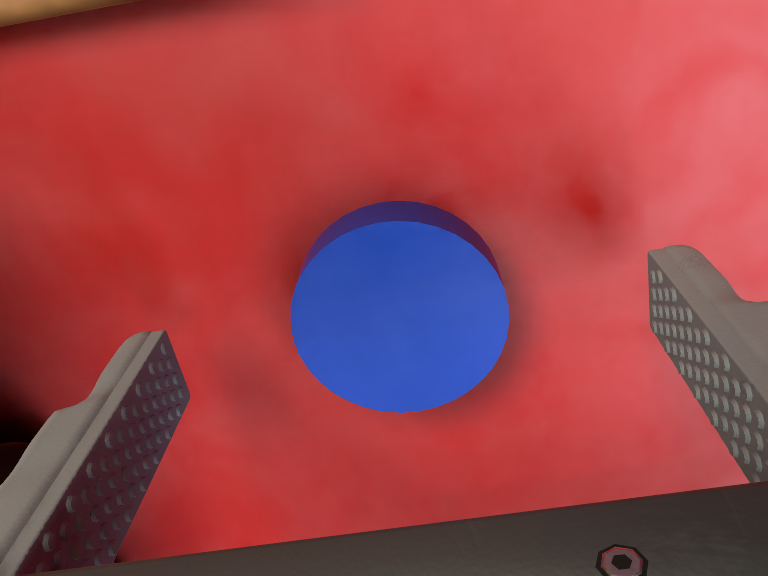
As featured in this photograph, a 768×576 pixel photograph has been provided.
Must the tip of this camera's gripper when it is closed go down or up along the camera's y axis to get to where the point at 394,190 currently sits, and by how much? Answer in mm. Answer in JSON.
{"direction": "up", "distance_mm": 33}

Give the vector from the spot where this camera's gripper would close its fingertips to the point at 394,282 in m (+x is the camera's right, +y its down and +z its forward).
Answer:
(-0.002, -0.011, 0.004)

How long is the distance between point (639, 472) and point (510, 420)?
4.4 centimetres

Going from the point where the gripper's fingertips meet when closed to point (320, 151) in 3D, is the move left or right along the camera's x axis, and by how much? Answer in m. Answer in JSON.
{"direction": "left", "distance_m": 0.020}

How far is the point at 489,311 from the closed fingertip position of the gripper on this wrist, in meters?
0.022

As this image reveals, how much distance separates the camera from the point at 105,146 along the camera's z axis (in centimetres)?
17.0

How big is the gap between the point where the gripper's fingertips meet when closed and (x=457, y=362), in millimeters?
22

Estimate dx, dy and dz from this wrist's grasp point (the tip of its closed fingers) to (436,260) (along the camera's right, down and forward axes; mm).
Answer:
(7, -16, 1)

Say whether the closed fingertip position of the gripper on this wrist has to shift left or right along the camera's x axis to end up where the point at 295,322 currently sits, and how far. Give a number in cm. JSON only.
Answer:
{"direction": "left", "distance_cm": 2.7}

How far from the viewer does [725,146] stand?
166 millimetres

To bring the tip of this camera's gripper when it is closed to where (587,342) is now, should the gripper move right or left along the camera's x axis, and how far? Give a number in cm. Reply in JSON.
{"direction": "right", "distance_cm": 5.0}

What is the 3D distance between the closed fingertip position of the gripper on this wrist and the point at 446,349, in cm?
1.7

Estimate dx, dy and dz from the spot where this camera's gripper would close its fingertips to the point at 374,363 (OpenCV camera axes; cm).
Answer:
(-0.7, 1.0, 1.5)

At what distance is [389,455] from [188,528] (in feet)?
0.234

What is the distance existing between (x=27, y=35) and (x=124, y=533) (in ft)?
0.365

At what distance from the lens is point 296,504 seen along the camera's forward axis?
21.9cm

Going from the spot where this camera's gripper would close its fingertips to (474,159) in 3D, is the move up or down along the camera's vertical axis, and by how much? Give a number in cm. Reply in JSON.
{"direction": "up", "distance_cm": 4.0}

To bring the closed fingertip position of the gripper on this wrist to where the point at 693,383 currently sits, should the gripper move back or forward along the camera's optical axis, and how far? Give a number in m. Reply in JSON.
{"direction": "back", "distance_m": 0.028}

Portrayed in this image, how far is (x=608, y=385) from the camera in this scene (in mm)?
197

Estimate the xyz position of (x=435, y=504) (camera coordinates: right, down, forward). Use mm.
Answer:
(16, 67, 218)
